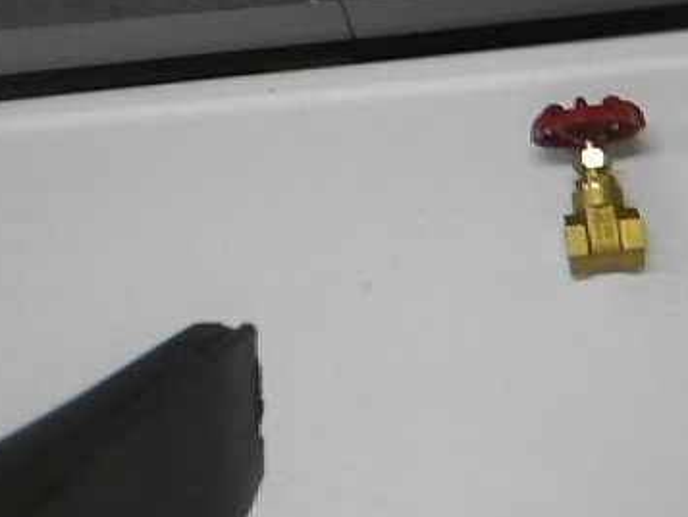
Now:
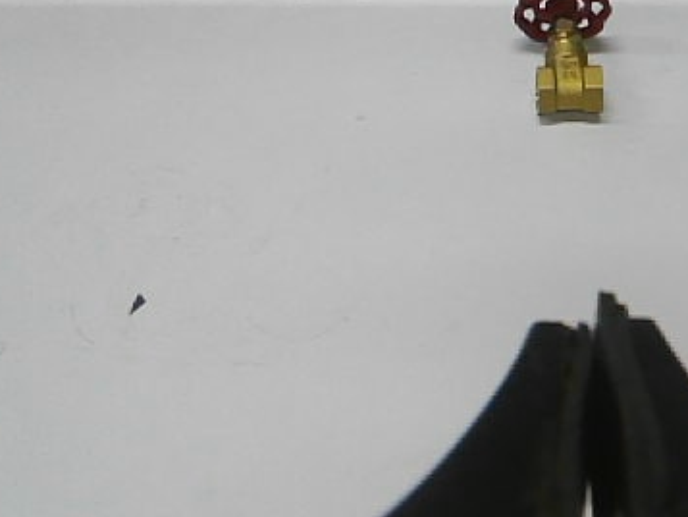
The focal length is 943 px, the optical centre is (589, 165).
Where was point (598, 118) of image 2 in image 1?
[639, 271]
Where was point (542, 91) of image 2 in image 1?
[575, 253]
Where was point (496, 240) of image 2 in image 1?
[535, 465]
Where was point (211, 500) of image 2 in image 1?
out of view
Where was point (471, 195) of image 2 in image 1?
[502, 398]
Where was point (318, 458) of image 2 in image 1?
out of view
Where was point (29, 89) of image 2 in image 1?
out of view
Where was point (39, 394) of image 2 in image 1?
out of view
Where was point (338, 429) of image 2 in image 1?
out of view
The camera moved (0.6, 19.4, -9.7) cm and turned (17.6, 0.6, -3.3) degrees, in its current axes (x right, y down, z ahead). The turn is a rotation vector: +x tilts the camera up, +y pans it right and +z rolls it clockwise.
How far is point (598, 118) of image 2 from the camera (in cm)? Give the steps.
In image 1: (639, 271)
Lens distortion: small
With the camera's turn undone = (639, 271) rotated by (-17.6, -0.6, 3.3) degrees = (617, 588)
Parallax in y = 588 - 118 = 470 px
Pixels from centre = 588 - 165 = 423 px
Depth = (focal length * move down - pixels from centre * move ahead) / parallax = (943 * 19.4 - 423 * (-9.7)) / 470 = (18294.2 - (-4103.1)) / 470 = 22397.3 / 470 = 47.7 cm
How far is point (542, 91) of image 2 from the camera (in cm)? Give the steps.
In image 1: (575, 253)
Lens distortion: small
With the camera's turn undone = (575, 253) rotated by (-17.6, -0.6, 3.3) degrees = (549, 562)
Parallax in y = 562 - 91 = 471 px
Pixels from centre = 562 - 165 = 397 px
Depth = (focal length * move down - pixels from centre * move ahead) / parallax = (943 * 19.4 - 397 * (-9.7)) / 471 = (18294.2 - (-3850.9)) / 471 = 22145.1 / 471 = 47.0 cm
